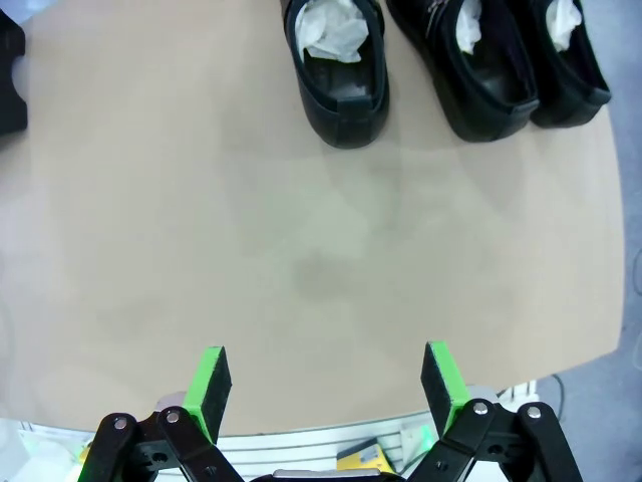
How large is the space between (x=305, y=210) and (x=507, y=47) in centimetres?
24.3

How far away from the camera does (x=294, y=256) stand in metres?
0.352

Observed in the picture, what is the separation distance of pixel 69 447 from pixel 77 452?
24mm

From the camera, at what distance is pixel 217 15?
0.324 metres

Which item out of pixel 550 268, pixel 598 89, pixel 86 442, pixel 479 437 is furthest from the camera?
pixel 86 442

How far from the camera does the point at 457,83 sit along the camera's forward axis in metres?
0.267

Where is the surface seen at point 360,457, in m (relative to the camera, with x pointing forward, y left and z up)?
(0.482, -0.059, -0.312)

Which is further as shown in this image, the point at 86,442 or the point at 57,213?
the point at 86,442

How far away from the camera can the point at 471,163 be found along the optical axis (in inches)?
13.29

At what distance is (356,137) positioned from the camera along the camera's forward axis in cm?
28.1

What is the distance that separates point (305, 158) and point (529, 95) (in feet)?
0.690

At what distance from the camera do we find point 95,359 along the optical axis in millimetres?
371

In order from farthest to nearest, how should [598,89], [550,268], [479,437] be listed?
[550,268], [598,89], [479,437]

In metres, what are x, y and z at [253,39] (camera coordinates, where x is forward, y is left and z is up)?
(0.327, 0.069, 0.213)

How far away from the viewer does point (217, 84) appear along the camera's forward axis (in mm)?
334

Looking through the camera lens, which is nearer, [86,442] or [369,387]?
[369,387]

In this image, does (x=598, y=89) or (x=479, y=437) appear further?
(x=598, y=89)

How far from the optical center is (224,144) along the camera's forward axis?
34.0 centimetres

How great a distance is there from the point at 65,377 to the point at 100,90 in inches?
14.19

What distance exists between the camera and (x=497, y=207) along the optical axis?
0.342 metres

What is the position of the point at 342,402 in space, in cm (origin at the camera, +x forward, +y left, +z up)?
(36.9, -2.3, -16.5)

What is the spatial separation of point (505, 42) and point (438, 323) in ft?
0.918

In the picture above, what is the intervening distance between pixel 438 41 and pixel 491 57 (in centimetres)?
5.5
